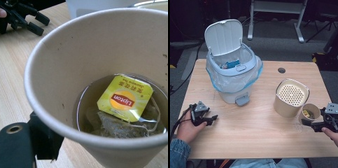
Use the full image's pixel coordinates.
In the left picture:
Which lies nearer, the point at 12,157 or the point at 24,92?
the point at 12,157

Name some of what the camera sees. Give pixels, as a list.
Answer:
- paper cup (131,87)
- yellow Lipton tag (125,98)

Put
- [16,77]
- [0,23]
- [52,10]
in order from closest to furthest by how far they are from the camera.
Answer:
[16,77]
[0,23]
[52,10]

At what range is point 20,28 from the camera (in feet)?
1.648

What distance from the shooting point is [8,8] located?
0.413 m

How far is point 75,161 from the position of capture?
0.204m

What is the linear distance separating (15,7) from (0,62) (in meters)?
0.160

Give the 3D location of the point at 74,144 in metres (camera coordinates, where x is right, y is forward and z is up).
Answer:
(-0.013, 0.219, -0.086)

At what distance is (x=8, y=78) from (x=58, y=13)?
31.3 centimetres

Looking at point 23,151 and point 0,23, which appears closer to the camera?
point 23,151

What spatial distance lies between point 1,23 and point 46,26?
0.121 metres

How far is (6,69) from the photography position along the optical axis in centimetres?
36.9

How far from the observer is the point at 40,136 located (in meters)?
0.073

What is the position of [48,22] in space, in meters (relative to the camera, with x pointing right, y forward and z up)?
(-0.108, 0.480, 0.189)

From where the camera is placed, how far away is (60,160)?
0.208 meters

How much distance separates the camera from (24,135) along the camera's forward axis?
0.064 meters

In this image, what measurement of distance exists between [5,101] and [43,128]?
263mm

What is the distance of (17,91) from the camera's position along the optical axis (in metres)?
0.314
